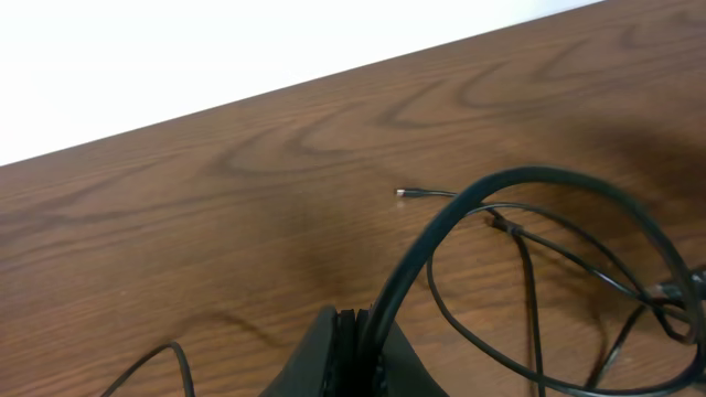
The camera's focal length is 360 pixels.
Query: How far do you reckon the spot at pixel column 363, row 182 is from the spot at pixel column 499, row 315?
a) 37 centimeters
b) 18 centimeters
Result: b
Query: From where the camera stands, is the spot at pixel column 363, row 182 or the spot at pixel column 499, row 315 closer?
a) the spot at pixel column 363, row 182
b) the spot at pixel column 499, row 315
Result: b
Query: If I drew a straight line from the spot at pixel column 541, row 221 to the spot at pixel column 206, row 200, how long would it be?
a) 17 centimeters
b) 34 centimeters
c) 135 centimeters
d) 67 centimeters
Result: b
Query: How far back from the lens is the spot at pixel column 541, row 221?
a) 99 centimeters
b) 20 centimeters
c) 58 centimeters
d) 34 centimeters
Result: d
Query: Depth estimate for the spot at pixel column 33, row 161, please.
a) 162 centimeters
b) 316 centimeters
c) 43 centimeters
d) 83 centimeters
Result: c
Query: From where this photo was taken, how far away is the spot at pixel column 206, row 200?
a) 38 centimeters
b) 66 centimeters
Result: a
Query: Report the depth value at the spot at pixel column 253, row 168.
a) 40 centimeters
b) 16 centimeters
c) 25 centimeters
d) 62 centimeters
Result: a
Query: Using depth, how far is the spot at pixel column 33, row 161 from the spot at pixel column 253, row 168?
a) 55 centimeters
b) 110 centimeters
c) 28 centimeters
Result: c
